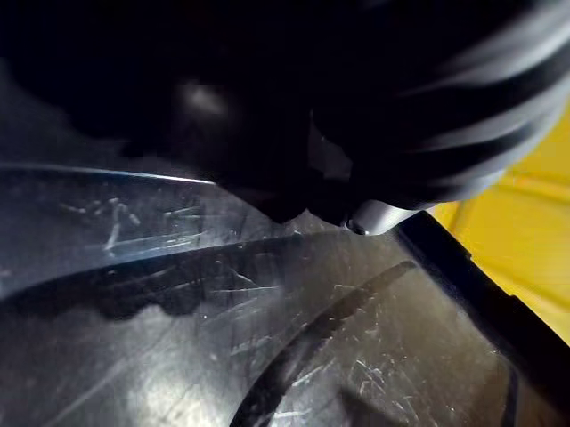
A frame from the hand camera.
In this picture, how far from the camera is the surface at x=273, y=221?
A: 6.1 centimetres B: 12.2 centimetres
B

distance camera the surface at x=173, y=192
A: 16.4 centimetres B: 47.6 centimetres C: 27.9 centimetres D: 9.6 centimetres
D

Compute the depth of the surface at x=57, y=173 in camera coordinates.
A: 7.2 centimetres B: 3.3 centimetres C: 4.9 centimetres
A

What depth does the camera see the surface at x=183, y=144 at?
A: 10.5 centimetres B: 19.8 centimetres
A

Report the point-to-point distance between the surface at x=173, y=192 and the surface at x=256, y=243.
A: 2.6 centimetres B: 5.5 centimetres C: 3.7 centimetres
C

